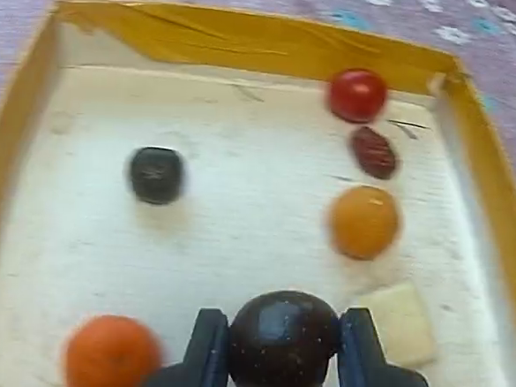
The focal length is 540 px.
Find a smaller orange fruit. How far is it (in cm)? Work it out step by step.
Pixel: (364, 219)
Edge pixels: (364, 185), (364, 259)
Size in the image = 259 - 185 = 74 px
True size ≈ 3.2 cm
Depth = focal length · true size / size in the image = 540 · 3.2 / 74 = 23.4 cm
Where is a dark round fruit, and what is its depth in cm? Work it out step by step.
Pixel: (286, 331)
Edge pixels: (230, 327), (327, 368)
Size in the image = √((327 - 230)² + (368 - 327)²) = 105 px
True size ≈ 2.3 cm
Depth = focal length · true size / size in the image = 540 · 2.3 / 105 = 11.8 cm
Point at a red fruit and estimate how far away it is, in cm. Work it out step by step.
Pixel: (355, 92)
Edge pixels: (327, 96), (386, 96)
Size in the image = 386 - 327 = 59 px
True size ≈ 3.2 cm
Depth = focal length · true size / size in the image = 540 · 3.2 / 59 = 29.3 cm
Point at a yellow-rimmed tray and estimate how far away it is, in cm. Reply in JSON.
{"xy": [50, 239], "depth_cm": 21.3}
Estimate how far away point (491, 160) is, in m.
0.257
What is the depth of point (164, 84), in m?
0.286
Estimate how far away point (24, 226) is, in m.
0.214
